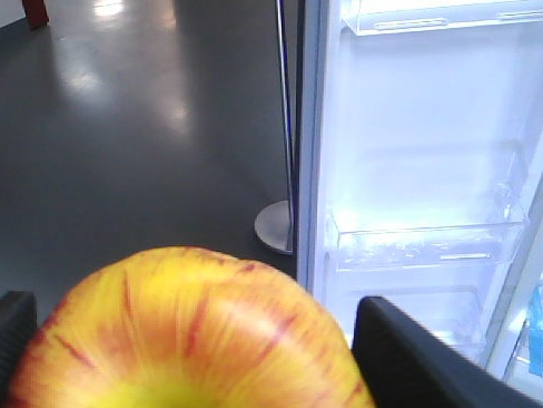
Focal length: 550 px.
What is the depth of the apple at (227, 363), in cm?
9.1
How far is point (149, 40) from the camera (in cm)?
349.7
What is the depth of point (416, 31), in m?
0.636
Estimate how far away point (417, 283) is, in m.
0.961
